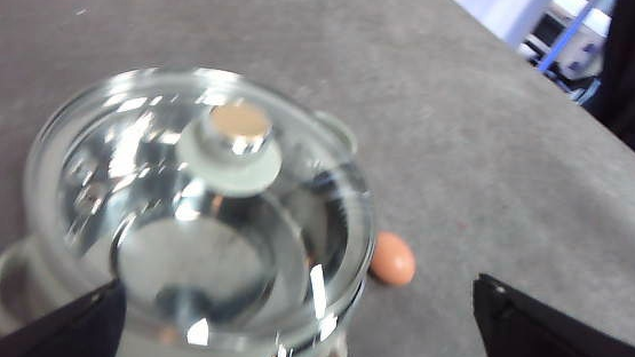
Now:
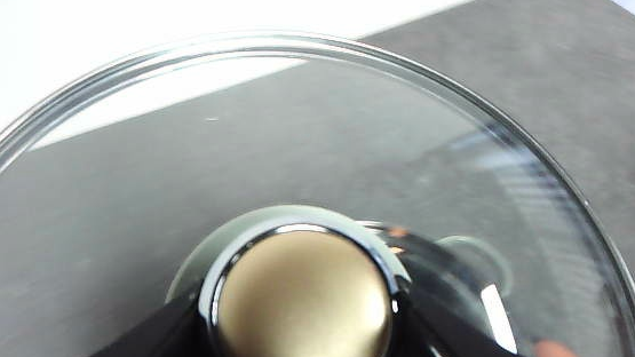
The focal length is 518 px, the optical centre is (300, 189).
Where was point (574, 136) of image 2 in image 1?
[422, 96]
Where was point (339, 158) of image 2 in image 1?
hidden
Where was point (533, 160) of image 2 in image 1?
moved
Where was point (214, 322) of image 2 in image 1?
moved
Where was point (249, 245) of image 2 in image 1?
moved
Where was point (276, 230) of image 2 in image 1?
moved
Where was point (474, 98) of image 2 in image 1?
moved
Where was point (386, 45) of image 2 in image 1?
out of view
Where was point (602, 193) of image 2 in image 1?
[439, 140]
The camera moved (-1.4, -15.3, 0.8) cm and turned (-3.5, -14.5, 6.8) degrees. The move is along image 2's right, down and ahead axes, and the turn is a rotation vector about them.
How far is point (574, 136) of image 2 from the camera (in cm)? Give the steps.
Same point in image 1: (422, 96)
Lens distortion: small
Without the rotation = (422, 96) rotated by (3.5, 14.5, -6.8) degrees = (559, 28)
Disparity in y = 28 - 136 = -108 px
Pixels from centre = 28 - 189 = -161 px
Depth = (focal length * move down - pixels from centre * move ahead) / disparity = (518 * (-15.3) - (-161) * 0.8) / (-108) = (-7925.4 - (-128.8)) / (-108) = -7796.6 / (-108) = 72.2 cm
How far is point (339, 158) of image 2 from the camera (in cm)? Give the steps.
Same point in image 1: hidden, so can't triangulate
Estimated depth ≈ 67.8 cm
